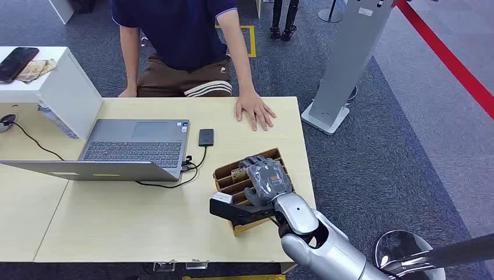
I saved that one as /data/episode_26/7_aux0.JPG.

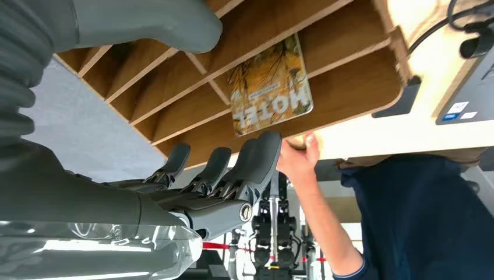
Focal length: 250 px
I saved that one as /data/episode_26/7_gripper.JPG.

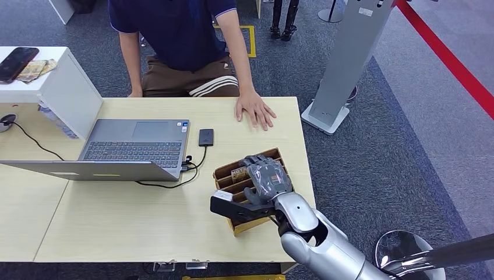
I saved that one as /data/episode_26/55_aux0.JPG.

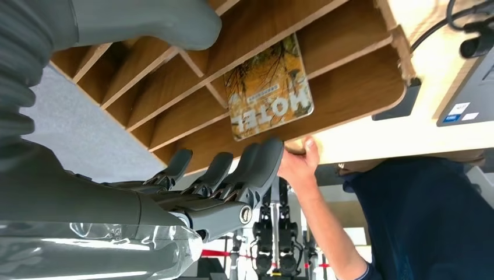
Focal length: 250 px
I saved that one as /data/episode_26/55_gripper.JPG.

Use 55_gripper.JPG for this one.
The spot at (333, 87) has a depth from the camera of 15.1 centimetres.
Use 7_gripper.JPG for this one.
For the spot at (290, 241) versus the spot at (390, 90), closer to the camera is the spot at (390, 90).
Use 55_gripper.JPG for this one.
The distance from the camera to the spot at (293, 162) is 43.0 centimetres.
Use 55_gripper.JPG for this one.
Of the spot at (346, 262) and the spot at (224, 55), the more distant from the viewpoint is the spot at (346, 262).
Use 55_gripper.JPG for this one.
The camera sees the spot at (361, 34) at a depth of 12.1 centimetres.
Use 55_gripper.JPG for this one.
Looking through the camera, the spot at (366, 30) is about 12.0 centimetres away.
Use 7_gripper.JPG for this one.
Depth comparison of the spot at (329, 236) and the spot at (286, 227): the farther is the spot at (286, 227).
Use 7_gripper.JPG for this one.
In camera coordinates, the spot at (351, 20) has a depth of 13.4 centimetres.
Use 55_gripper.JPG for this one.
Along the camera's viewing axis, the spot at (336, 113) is 14.1 centimetres out.
